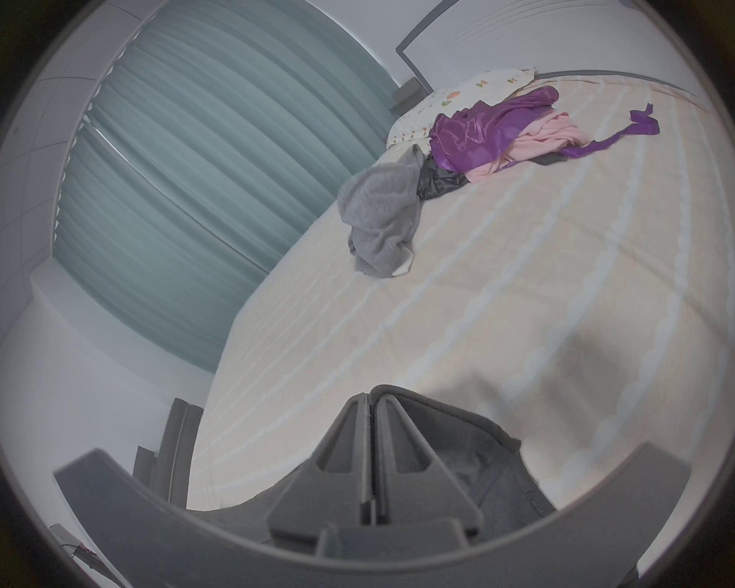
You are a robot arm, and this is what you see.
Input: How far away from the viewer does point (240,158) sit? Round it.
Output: That's 101 cm.
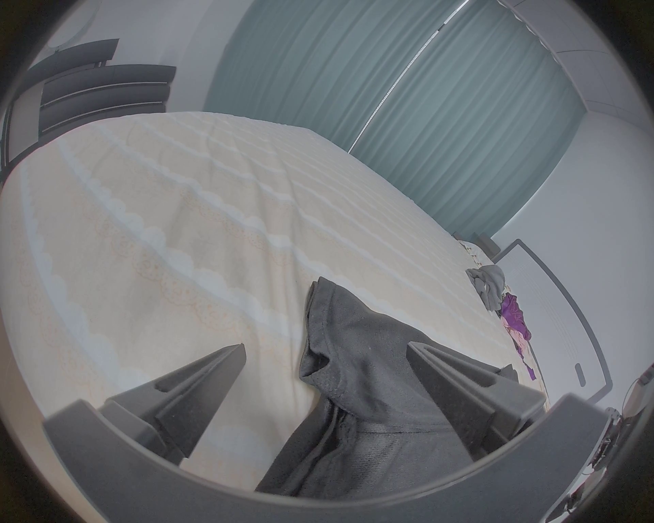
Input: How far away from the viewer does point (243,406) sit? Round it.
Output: That's 7 cm.
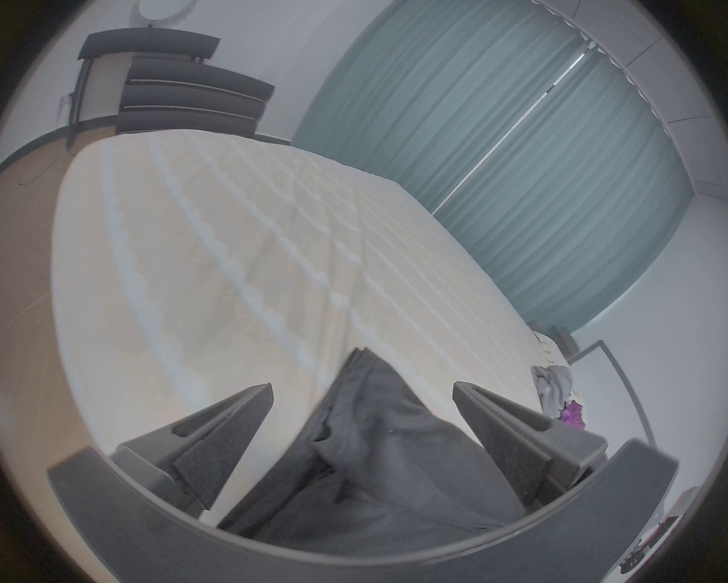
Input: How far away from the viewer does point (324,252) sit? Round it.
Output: That's 25 cm.
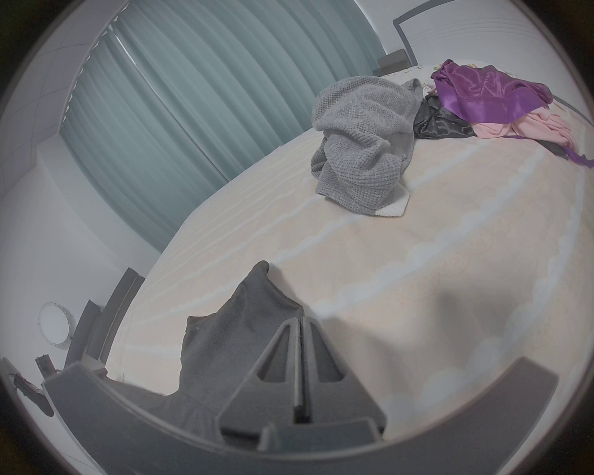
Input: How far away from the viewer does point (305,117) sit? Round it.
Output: That's 101 cm.
